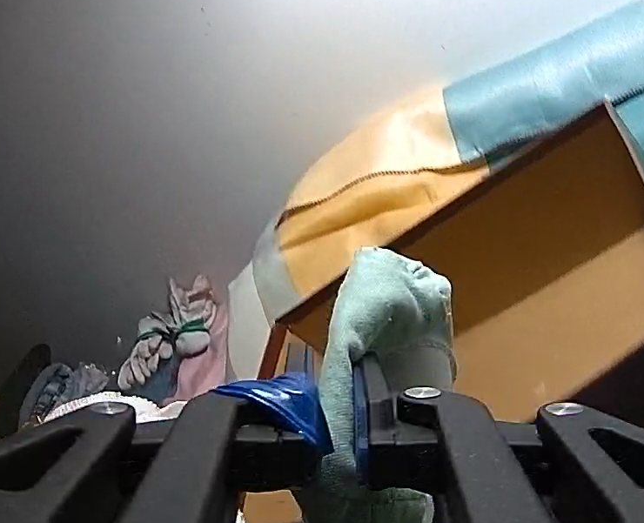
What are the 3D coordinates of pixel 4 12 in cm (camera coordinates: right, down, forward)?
(-42.1, -31.7, 73.4)

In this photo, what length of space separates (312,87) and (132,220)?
0.374 metres

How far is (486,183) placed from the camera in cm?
43.9

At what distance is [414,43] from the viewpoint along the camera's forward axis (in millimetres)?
641

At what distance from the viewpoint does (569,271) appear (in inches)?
18.72

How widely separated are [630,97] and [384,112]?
277 millimetres

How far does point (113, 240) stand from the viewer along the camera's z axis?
0.973 m

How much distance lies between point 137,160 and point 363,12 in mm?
384

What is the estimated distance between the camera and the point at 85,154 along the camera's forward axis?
0.865 metres

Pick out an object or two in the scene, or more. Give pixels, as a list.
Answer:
- mint-green cloth pouch (385, 328)

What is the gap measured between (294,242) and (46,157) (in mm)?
445

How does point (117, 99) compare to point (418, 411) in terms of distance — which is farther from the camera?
point (117, 99)

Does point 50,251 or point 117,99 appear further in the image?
point 50,251

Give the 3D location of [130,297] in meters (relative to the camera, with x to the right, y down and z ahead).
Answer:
(-0.319, 0.063, 1.056)

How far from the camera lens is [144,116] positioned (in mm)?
794

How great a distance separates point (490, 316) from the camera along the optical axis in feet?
1.686

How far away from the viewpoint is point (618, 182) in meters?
0.420

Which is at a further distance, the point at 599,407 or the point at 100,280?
the point at 100,280
